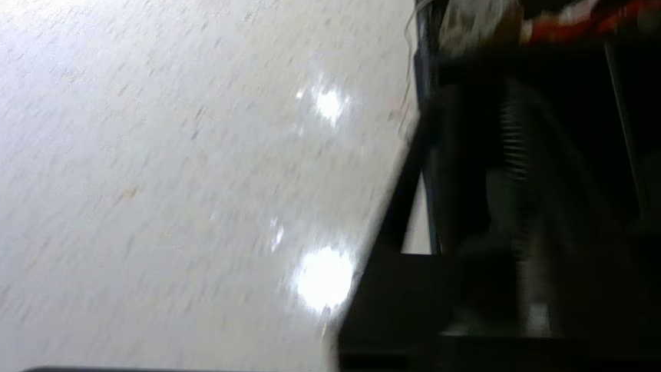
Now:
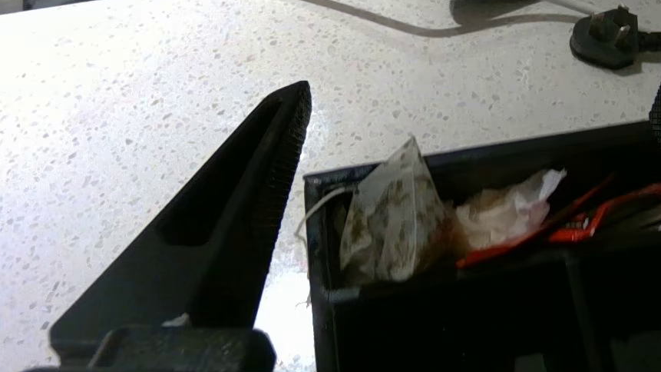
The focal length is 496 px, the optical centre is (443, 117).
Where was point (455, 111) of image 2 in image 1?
hidden
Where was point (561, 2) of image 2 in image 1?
out of view
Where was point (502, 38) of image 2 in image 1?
out of view
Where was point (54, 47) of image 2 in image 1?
out of view
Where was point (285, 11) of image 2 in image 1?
out of view
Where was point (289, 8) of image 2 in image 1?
out of view
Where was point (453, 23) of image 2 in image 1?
out of view
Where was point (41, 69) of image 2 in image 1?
out of view
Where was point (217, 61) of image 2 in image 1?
out of view
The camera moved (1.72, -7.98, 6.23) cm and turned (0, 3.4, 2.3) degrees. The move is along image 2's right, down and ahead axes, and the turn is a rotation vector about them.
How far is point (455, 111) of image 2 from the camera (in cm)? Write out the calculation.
Same point in image 1: hidden, so can't triangulate
Depth: about 28.8 cm
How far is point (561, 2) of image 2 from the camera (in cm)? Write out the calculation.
Same point in image 1: out of view, so can't triangulate
Depth: about 31.4 cm
